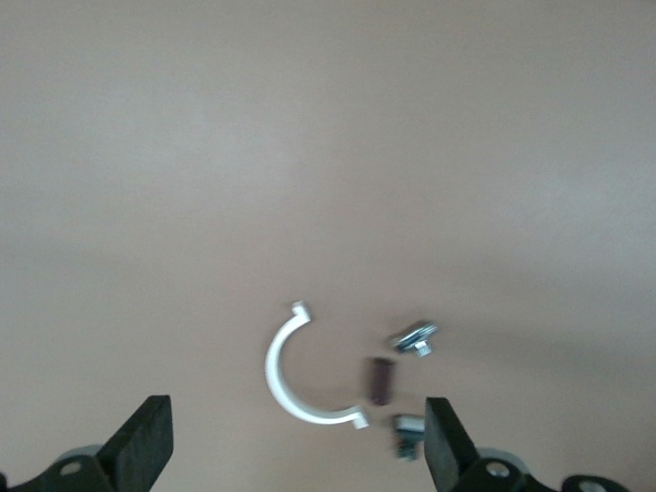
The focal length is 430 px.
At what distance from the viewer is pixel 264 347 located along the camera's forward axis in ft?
2.027

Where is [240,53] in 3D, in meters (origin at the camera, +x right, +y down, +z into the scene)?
(-0.117, -0.255, 0.577)

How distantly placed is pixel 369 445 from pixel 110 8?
0.709 meters

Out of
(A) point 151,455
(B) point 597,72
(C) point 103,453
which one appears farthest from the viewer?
(B) point 597,72

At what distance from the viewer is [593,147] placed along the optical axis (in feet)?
1.845

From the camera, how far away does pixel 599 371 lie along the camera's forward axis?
59.2 centimetres

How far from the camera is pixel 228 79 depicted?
582 millimetres

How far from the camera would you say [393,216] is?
1.927 feet

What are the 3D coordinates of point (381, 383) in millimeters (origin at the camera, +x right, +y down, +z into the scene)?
(73, 190, 588)

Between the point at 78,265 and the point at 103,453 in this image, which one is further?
the point at 78,265

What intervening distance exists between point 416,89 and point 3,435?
0.807 metres

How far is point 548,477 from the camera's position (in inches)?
24.08

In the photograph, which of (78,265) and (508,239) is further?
(78,265)

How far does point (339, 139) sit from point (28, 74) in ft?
1.449

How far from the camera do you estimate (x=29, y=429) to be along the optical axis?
25.76 inches

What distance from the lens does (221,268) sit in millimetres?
610

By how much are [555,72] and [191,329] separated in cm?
60.3

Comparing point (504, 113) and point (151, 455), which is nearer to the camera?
point (151, 455)

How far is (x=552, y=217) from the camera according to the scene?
1.885ft

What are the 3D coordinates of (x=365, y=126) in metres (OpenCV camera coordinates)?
(0.050, -0.159, 0.577)

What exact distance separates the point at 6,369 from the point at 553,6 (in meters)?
0.925

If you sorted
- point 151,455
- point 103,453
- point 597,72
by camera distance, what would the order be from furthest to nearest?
point 597,72 → point 151,455 → point 103,453

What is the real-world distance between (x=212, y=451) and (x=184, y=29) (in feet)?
1.982
